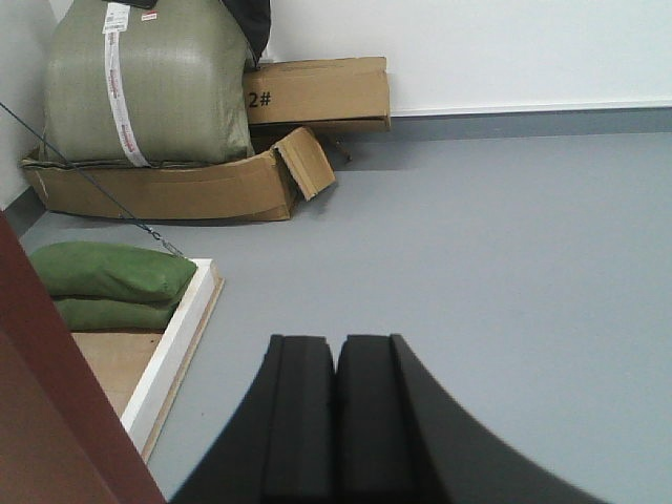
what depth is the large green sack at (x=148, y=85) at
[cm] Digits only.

154.0

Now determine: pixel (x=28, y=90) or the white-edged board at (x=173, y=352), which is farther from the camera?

pixel (x=28, y=90)

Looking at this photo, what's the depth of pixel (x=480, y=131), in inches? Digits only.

82.2

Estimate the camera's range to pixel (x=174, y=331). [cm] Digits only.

127.6

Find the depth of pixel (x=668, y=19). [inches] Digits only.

69.3

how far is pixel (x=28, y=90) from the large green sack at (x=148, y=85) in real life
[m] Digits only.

0.664

